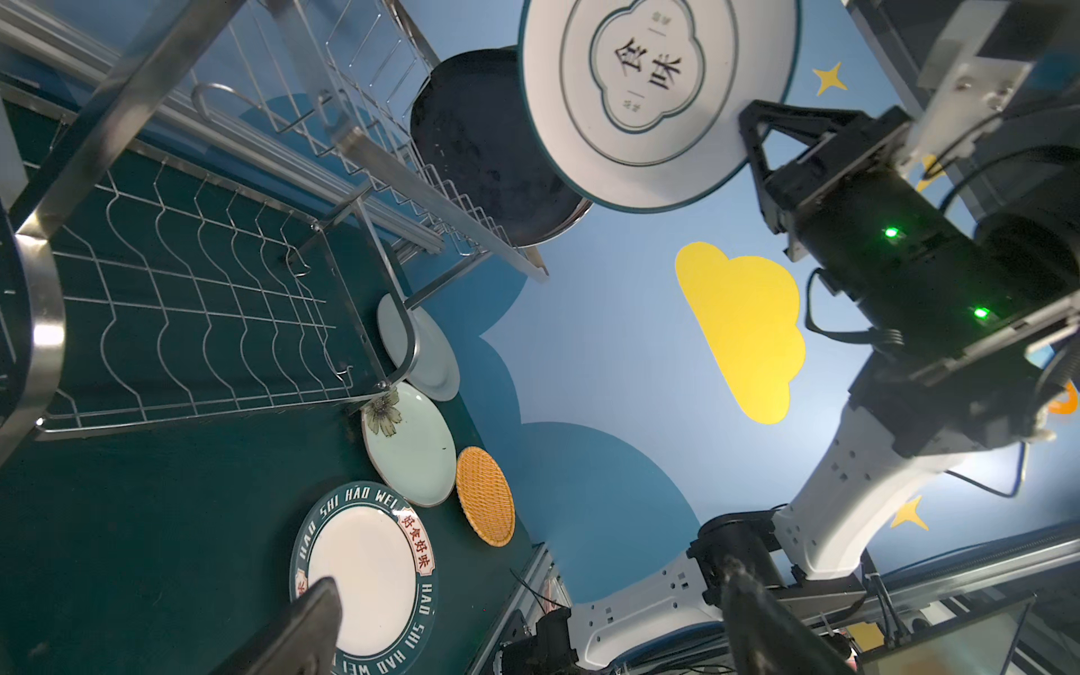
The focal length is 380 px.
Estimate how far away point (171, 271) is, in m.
0.374
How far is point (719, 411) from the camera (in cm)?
73.3
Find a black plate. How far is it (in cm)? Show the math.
Pixel: (485, 152)
Edges: (447, 59), (535, 243)
Apparent span = √((535 - 447)² + (243 - 59)²) = 204 px
True span ≈ 19.3 cm
Distance from the camera = focal length · true span / apparent span = 380 · 19.3 / 204 = 36.0 cm
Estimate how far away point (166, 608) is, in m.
0.275
